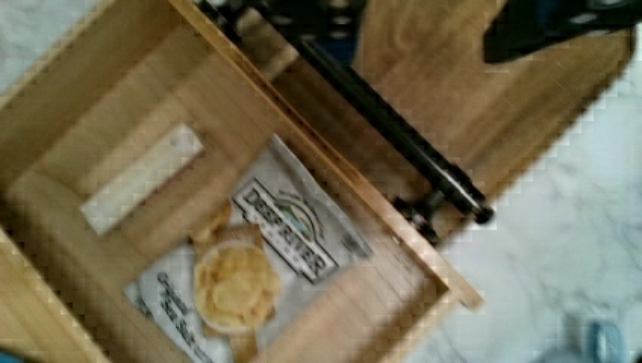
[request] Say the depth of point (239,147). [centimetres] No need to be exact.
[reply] 42 centimetres.
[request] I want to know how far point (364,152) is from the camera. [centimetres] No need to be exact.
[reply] 43 centimetres.
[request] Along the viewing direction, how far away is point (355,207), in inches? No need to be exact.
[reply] 16 inches.
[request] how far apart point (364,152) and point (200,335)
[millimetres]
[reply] 209 millimetres.
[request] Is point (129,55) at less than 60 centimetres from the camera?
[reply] Yes.
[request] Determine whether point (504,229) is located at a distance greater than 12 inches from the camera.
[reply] Yes.
